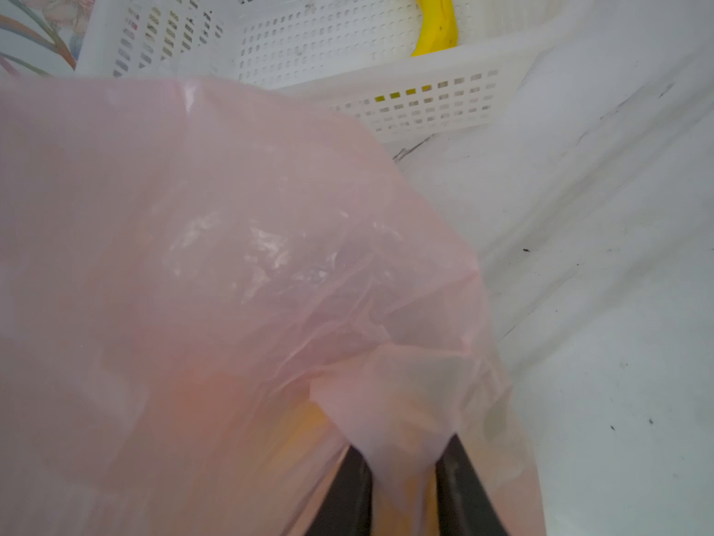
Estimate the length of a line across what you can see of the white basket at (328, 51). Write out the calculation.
Actual size ≈ 30.6 cm
Opposite edges: (77, 70), (526, 70)
Size in the image = 526 − 77 = 449 px
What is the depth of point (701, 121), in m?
0.235
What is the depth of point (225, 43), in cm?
33.5
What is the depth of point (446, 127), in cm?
26.0
